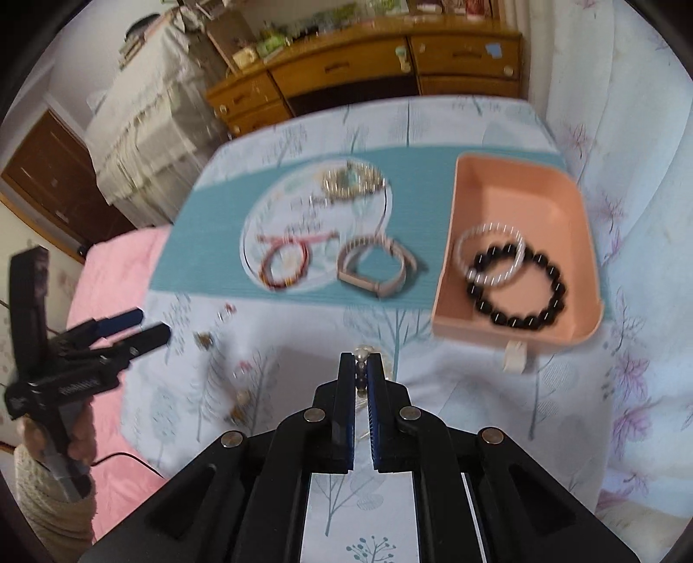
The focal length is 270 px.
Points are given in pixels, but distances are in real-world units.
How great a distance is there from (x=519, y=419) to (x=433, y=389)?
0.255 ft

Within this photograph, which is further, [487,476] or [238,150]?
[238,150]

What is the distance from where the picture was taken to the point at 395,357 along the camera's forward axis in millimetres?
217

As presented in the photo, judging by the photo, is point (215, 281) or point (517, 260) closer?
point (517, 260)

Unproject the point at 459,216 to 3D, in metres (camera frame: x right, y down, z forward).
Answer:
(0.093, -0.073, 0.221)

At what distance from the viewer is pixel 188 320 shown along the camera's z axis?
0.31 metres

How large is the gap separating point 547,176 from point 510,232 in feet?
0.27

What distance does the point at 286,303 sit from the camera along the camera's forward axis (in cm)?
27.0

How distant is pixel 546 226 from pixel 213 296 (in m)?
0.40

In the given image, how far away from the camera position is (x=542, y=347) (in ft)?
0.54

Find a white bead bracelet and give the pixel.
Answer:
(490, 256)

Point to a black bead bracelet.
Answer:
(516, 290)

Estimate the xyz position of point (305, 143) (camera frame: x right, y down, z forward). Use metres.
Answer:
(-0.086, -0.258, 0.386)

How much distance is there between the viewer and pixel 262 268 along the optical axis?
29.9 cm

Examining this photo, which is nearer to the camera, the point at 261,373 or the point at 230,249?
the point at 261,373

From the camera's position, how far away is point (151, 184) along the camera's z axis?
1.16 metres

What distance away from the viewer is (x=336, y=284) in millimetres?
260

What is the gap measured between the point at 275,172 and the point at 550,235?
38.9 cm

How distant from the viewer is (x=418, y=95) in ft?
2.26
